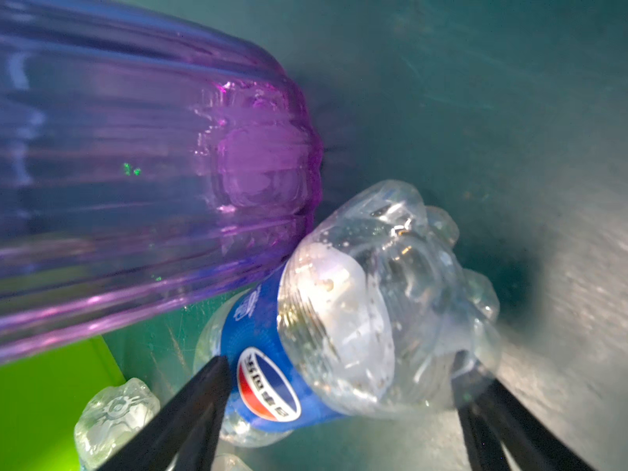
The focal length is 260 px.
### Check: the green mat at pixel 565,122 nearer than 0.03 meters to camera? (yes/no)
No

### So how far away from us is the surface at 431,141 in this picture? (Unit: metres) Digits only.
0.100

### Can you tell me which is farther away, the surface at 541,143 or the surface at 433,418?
surface at 433,418

